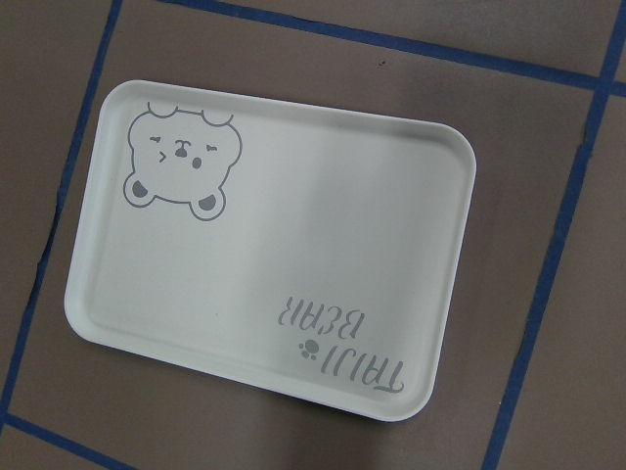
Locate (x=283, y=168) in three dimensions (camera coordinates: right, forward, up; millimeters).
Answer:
(-25, 363, 52)

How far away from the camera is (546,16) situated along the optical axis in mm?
332

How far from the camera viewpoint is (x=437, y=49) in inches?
13.60

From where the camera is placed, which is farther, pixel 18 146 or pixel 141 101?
pixel 18 146

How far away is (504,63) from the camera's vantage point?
1.103 feet

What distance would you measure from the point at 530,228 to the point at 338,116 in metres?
0.165

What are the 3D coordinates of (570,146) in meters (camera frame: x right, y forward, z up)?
(0.185, 0.326, 0.063)

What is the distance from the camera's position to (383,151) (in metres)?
0.348

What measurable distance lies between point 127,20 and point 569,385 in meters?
0.460

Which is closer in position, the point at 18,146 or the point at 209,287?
the point at 209,287

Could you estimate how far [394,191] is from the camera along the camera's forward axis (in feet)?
1.134

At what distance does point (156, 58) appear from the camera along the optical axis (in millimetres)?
388

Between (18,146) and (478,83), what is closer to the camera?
(478,83)

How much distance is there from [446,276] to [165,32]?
0.309 m

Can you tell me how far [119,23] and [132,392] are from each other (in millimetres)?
319

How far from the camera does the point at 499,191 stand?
333mm

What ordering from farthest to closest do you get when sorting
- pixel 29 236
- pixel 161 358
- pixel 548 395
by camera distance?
1. pixel 29 236
2. pixel 161 358
3. pixel 548 395

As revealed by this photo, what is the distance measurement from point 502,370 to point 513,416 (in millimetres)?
34

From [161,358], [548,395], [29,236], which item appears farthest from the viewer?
[29,236]

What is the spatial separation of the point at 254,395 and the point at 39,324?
0.675 ft

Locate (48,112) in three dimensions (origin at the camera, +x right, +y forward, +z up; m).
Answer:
(-0.240, 0.407, 0.109)

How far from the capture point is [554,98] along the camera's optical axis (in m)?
0.329

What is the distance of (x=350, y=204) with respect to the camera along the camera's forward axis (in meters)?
0.352
